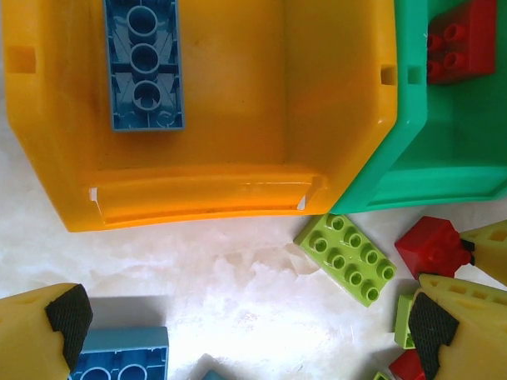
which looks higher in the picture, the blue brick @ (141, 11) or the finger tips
The blue brick @ (141, 11)

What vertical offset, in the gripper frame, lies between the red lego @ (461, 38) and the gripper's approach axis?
6.5 cm up

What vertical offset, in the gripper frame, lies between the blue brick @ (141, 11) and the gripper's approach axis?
7.7 cm up

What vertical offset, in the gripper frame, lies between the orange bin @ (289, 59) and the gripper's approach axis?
5.4 cm up

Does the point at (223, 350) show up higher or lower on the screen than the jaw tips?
Lower

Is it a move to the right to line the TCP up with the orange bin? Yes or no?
Yes

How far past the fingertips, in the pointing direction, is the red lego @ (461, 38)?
13.4 cm

